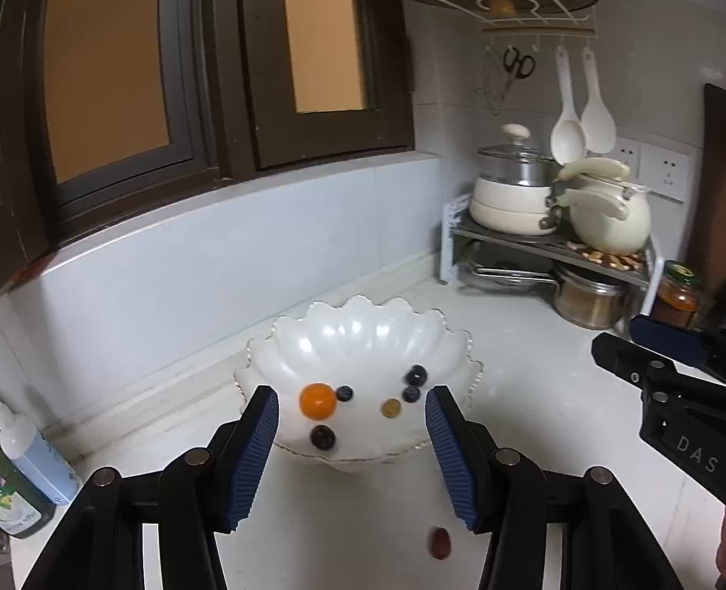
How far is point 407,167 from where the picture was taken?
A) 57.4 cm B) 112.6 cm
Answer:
A
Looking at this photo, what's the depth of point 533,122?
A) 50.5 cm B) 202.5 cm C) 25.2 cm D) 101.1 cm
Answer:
A
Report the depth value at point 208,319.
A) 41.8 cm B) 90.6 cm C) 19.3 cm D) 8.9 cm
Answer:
A
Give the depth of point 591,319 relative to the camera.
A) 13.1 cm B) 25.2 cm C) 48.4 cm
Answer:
C
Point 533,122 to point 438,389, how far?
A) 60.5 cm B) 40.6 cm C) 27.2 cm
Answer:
A
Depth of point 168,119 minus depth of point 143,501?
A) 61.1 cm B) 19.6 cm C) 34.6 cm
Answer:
C
